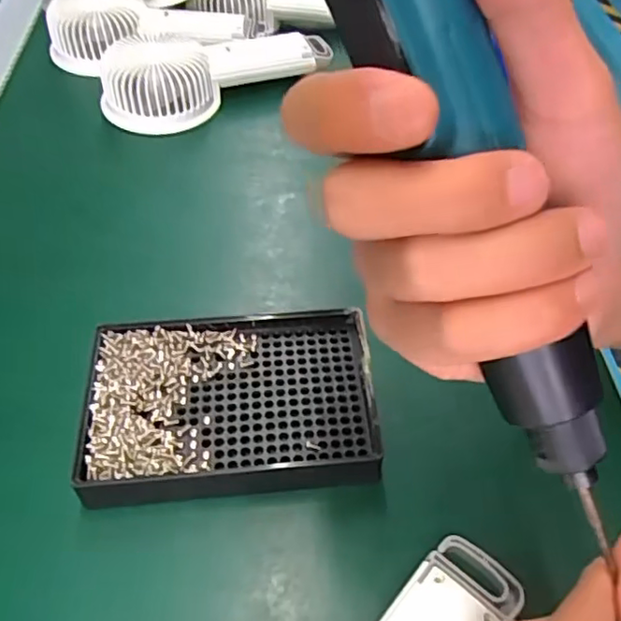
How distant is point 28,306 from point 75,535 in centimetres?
14.7

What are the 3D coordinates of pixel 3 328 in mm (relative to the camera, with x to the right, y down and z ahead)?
(-174, 10, 351)

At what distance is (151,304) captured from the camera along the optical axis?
359mm

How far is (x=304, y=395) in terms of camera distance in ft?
0.995

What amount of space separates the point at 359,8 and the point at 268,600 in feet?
0.746

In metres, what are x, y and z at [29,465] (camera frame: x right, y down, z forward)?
(-0.135, 0.075, 0.298)

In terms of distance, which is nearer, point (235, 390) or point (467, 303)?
point (467, 303)

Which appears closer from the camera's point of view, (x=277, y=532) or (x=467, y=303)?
(x=467, y=303)

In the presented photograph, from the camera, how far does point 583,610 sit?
0.598 feet

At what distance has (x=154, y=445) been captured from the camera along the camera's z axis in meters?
0.282

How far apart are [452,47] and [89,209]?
12.70 inches

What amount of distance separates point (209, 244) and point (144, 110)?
13.6 cm

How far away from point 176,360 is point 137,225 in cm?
13.0

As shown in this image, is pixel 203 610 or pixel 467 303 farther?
pixel 203 610

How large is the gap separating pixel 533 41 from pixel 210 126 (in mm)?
355

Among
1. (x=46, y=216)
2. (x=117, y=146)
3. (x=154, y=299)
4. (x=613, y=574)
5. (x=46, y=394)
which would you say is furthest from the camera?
(x=117, y=146)

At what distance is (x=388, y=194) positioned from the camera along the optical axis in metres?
0.142

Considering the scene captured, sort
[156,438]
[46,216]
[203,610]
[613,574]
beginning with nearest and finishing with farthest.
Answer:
1. [613,574]
2. [203,610]
3. [156,438]
4. [46,216]

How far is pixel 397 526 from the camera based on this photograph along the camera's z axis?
277 mm

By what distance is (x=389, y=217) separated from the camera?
0.473ft

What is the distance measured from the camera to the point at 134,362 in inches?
12.05

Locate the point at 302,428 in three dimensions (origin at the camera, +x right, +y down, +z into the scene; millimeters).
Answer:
(-4, 57, 291)

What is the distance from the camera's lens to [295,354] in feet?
1.043
